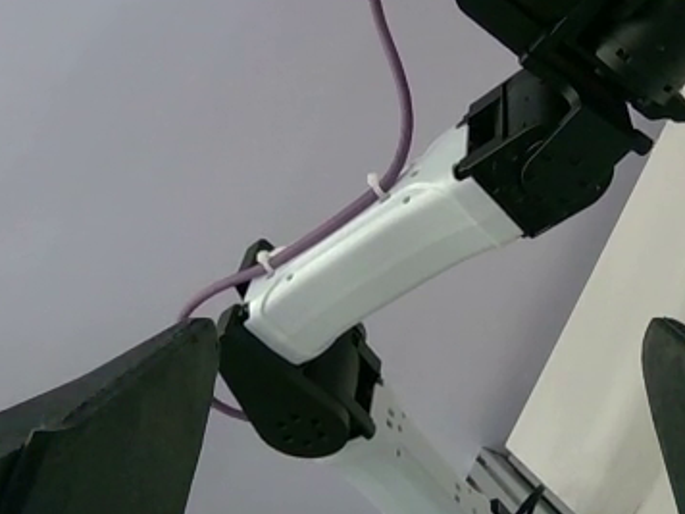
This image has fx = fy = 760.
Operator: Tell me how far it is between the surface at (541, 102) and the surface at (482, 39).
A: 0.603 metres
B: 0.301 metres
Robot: A
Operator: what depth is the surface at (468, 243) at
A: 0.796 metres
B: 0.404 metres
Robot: B
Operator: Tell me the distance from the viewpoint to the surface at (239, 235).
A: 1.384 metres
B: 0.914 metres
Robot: B
